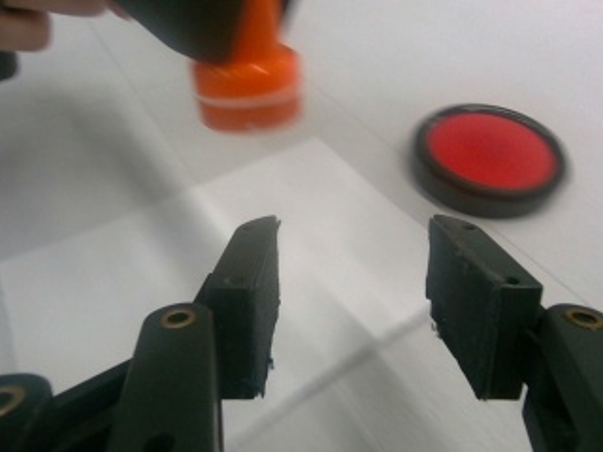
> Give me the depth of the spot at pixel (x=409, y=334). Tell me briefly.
The spot at pixel (x=409, y=334) sits about 13.8 cm away.
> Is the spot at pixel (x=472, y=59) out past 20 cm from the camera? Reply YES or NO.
YES.
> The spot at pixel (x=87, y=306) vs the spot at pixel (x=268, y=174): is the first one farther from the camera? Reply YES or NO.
NO.
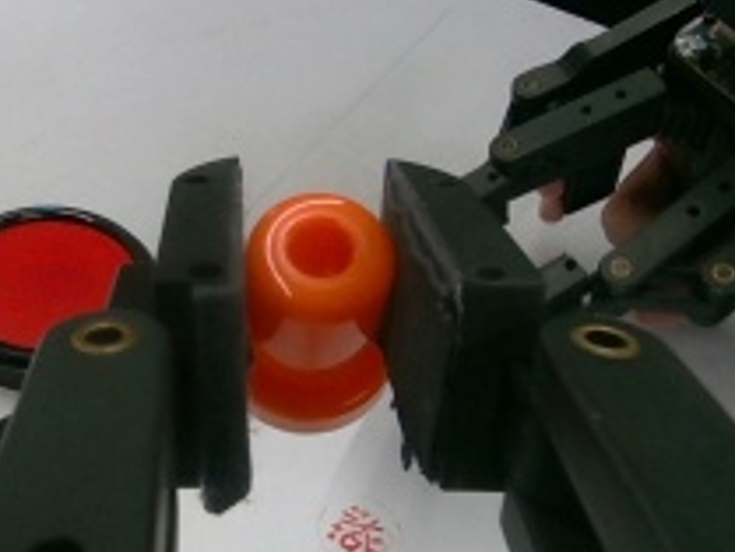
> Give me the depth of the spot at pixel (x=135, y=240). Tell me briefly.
The spot at pixel (x=135, y=240) sits about 24.5 cm away.
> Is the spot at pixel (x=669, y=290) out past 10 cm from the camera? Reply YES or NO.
YES.
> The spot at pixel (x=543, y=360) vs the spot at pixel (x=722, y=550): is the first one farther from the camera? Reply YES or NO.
YES.
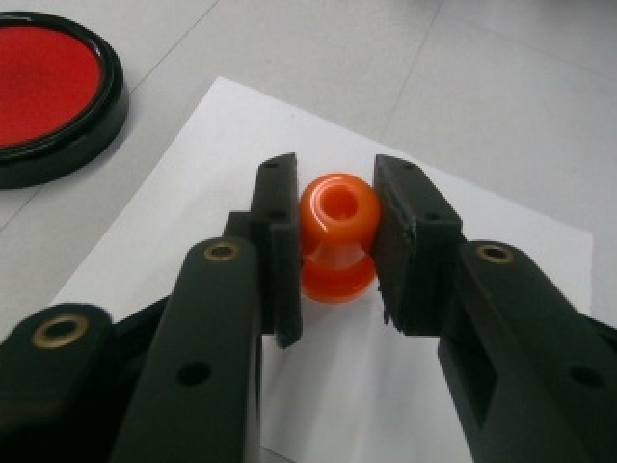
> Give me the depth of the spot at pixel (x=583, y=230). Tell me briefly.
The spot at pixel (x=583, y=230) sits about 15.0 cm away.
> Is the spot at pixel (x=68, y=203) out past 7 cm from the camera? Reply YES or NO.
YES.
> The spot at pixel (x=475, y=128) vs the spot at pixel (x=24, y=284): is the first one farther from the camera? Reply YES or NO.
YES.
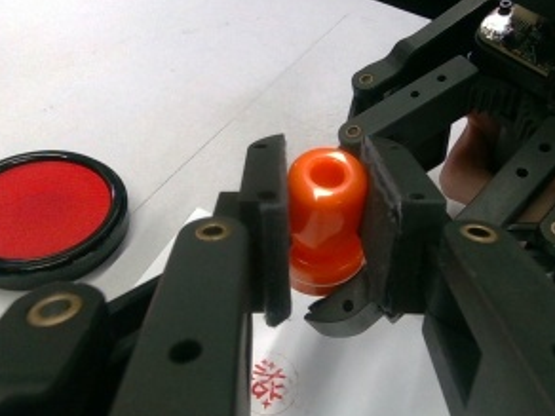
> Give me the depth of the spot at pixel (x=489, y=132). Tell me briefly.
The spot at pixel (x=489, y=132) sits about 15.4 cm away.
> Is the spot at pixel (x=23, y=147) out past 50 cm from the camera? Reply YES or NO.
NO.
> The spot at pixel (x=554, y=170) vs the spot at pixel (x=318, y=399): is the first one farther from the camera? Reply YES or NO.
NO.
